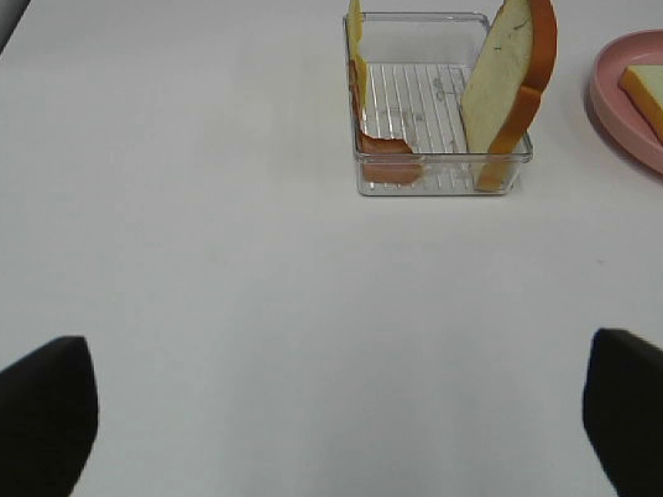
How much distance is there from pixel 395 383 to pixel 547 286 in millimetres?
136

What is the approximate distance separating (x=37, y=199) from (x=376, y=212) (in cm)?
25.3

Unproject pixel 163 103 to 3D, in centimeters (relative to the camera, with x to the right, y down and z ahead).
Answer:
(-14.7, -12.7, 53.2)

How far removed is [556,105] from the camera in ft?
1.82

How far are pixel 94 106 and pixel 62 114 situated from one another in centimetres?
2.6

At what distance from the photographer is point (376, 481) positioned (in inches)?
13.52

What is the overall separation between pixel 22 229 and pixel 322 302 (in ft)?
0.72

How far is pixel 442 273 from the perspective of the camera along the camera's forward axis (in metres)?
0.43

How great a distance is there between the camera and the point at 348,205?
46.9 cm

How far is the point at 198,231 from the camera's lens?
0.45 meters

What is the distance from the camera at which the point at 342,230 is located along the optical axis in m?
0.45

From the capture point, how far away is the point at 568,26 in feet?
2.09

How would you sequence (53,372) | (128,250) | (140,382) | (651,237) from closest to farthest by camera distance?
(53,372) → (140,382) → (128,250) → (651,237)

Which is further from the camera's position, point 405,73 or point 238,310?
point 405,73

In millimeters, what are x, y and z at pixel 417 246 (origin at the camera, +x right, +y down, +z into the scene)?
(63, -1, 447)

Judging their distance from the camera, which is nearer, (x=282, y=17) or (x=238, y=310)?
(x=238, y=310)

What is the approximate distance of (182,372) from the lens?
0.38 meters

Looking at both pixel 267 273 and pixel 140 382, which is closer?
pixel 140 382

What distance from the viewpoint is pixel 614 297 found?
0.43m

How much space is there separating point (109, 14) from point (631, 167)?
513mm

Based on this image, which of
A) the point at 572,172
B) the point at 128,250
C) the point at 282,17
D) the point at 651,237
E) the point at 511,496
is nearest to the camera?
the point at 511,496

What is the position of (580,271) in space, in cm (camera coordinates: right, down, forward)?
(17.9, 1.6, 44.0)

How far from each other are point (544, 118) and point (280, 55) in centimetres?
25.5
